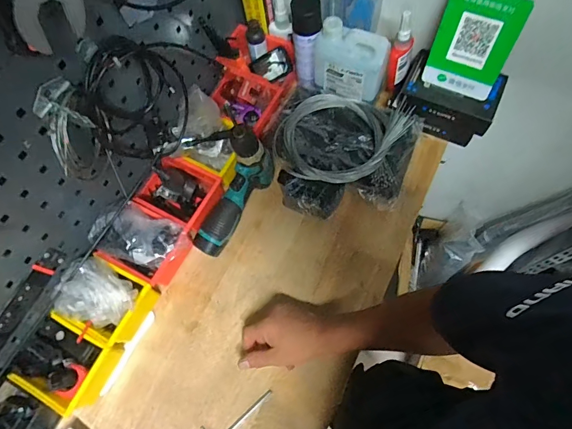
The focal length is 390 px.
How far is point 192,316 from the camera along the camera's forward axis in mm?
649

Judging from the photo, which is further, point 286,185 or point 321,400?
point 286,185

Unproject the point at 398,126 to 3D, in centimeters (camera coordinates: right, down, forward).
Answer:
(19.1, -14.9, 65.2)

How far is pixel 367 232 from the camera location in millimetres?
681

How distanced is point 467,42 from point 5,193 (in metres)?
0.68

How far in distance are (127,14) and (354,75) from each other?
351 mm

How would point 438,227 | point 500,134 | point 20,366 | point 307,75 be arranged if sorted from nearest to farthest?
point 20,366, point 307,75, point 500,134, point 438,227

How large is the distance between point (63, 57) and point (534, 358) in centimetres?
55.5

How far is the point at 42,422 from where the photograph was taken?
1.917 feet

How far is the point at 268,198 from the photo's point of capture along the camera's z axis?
71.1 centimetres

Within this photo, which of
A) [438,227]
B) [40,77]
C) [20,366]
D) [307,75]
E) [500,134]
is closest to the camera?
[40,77]

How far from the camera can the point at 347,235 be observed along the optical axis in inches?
26.98

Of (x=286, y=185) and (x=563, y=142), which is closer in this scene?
(x=286, y=185)

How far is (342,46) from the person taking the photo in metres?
0.63

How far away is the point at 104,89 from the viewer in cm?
55.3

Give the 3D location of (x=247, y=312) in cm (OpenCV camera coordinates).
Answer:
(-6.4, 16.5, 65.3)

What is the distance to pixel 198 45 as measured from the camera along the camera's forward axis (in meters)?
0.69

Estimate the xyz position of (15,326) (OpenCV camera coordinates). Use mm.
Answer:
(-394, 163, 582)

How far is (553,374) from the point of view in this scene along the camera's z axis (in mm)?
216

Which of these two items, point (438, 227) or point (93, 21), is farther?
point (438, 227)

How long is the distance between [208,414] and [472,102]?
658mm

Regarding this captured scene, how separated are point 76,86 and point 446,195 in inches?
37.40

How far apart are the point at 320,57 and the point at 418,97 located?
0.612 feet
